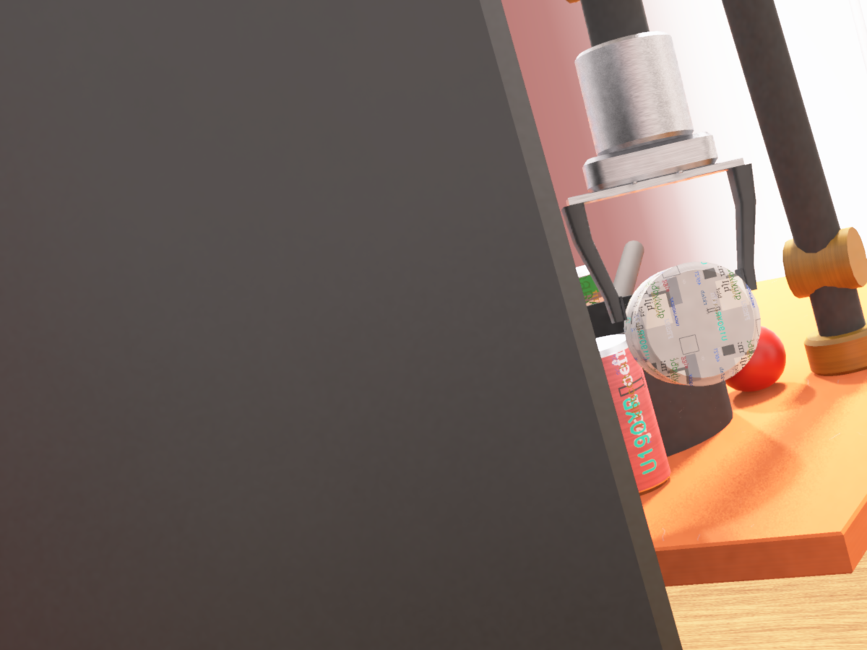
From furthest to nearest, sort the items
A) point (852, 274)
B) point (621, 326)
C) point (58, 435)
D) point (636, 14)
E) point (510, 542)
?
point (621, 326) > point (852, 274) > point (636, 14) > point (58, 435) > point (510, 542)

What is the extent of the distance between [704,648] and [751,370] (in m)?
1.978

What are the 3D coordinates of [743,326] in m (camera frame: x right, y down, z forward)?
(0.217, 0.001, 1.020)

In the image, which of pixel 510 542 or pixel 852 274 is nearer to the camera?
pixel 510 542

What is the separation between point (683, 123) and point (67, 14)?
1.520 feet

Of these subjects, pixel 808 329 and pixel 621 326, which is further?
pixel 808 329

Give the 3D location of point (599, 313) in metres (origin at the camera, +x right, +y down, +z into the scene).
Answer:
(0.162, -0.012, 1.423)

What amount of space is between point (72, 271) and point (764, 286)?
1.254 meters

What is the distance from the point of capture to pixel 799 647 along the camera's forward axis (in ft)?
10.031

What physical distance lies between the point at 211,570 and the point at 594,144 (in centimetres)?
43.8

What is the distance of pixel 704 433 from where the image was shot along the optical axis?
49.74 inches

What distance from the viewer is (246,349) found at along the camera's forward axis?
77.2cm

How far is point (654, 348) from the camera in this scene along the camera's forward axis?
3.345ft

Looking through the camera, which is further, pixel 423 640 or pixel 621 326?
pixel 621 326

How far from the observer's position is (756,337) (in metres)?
1.023

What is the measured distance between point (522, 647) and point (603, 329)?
0.719 metres

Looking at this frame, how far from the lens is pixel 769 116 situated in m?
1.310

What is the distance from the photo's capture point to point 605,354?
3.746ft

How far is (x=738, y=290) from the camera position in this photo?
102.0 cm

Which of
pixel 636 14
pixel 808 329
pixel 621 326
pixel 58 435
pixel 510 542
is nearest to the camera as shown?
pixel 510 542

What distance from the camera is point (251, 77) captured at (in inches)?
28.44

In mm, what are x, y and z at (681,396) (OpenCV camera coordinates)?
(213, 62, 1250)

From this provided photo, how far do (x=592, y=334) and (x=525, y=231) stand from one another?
60 millimetres
